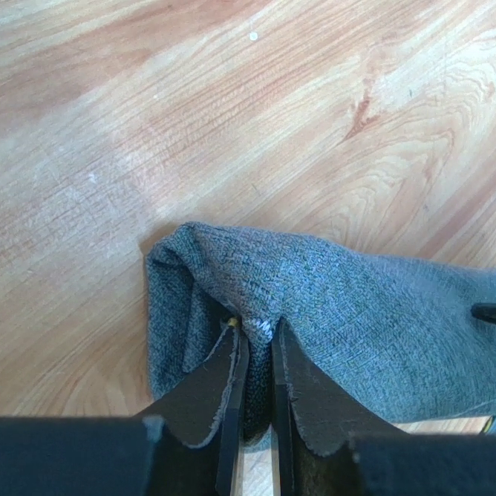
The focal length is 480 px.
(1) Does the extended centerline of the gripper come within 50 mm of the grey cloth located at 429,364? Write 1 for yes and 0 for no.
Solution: 0
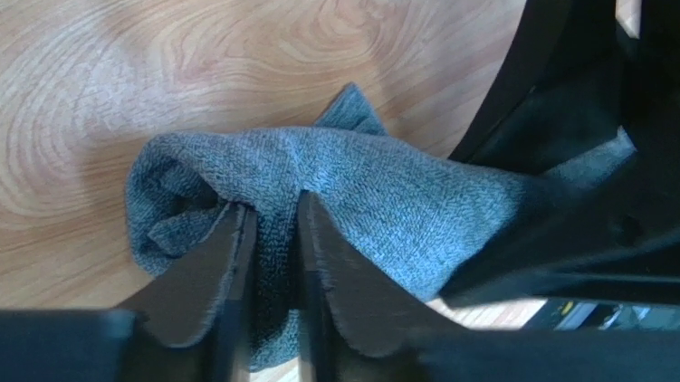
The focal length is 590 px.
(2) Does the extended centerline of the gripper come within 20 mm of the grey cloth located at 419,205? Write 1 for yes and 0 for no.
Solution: 0
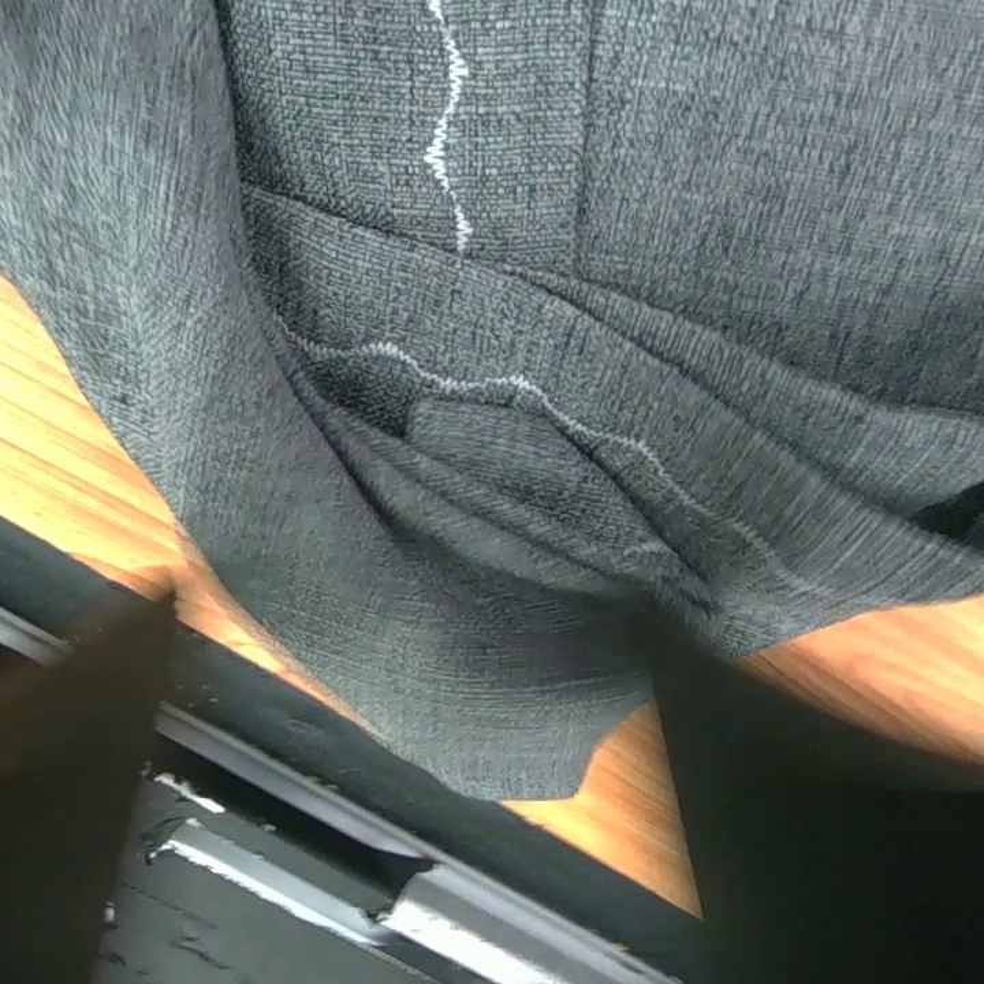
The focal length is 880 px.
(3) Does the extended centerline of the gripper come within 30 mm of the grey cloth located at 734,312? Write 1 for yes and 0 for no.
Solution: 0
